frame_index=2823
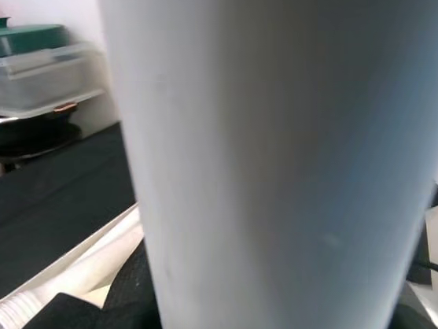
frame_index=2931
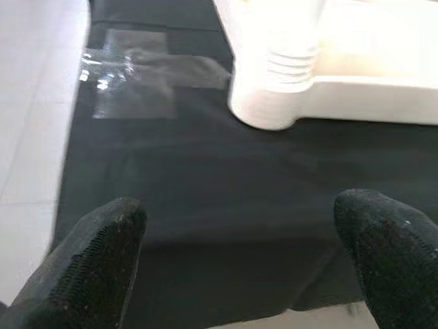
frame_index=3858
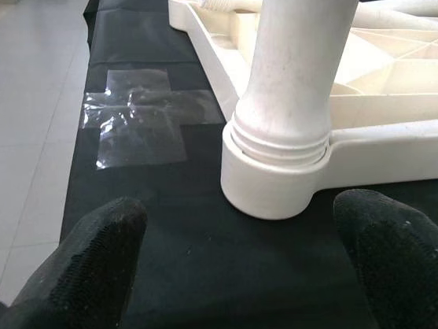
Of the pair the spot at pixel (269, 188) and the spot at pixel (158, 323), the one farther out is the spot at pixel (269, 188).
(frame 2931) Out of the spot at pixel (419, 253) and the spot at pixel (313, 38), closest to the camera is the spot at pixel (419, 253).
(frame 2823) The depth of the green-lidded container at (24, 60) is 711 millimetres.
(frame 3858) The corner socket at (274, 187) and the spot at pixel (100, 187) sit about 108 millimetres from each other.
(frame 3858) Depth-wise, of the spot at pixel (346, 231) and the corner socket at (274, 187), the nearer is the spot at pixel (346, 231).
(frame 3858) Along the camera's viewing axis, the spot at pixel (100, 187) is 201 millimetres out.
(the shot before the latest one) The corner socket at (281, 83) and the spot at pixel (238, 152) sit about 57 millimetres from each other.
